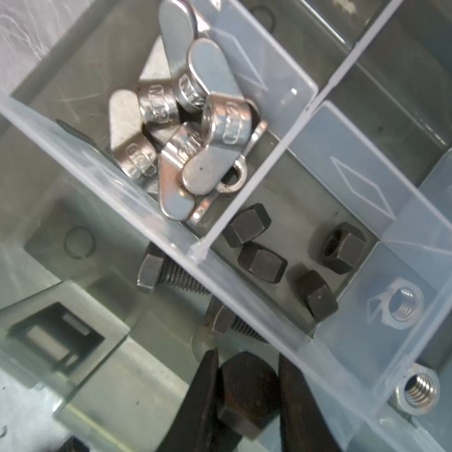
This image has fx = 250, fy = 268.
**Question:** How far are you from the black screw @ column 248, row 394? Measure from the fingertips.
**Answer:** Roughly 0.5 inches.

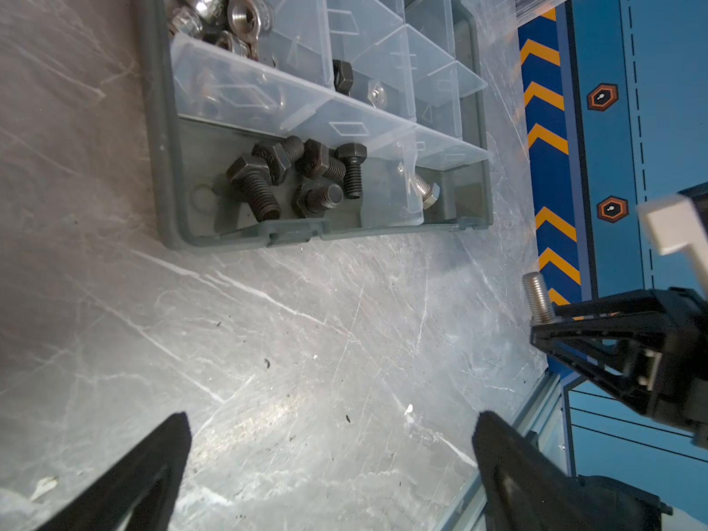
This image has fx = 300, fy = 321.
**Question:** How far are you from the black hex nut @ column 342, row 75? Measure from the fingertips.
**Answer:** Roughly 8.1 inches.

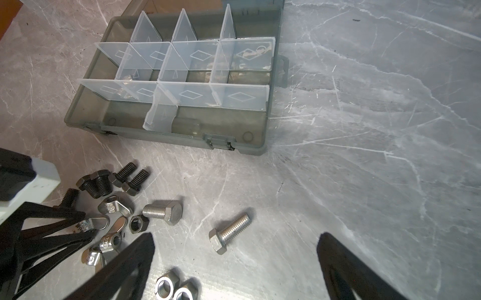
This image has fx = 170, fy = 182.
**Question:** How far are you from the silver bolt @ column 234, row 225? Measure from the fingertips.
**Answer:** Roughly 4.3 inches.

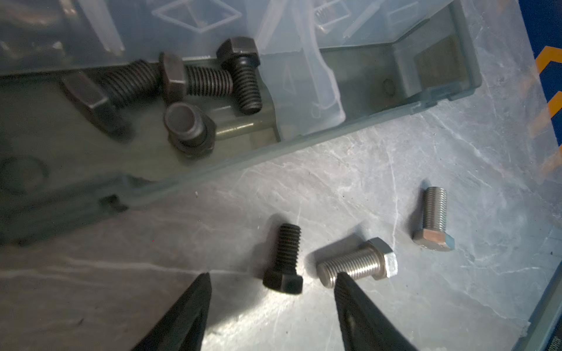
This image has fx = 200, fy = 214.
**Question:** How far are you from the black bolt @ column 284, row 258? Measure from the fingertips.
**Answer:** Roughly 0.8 inches.

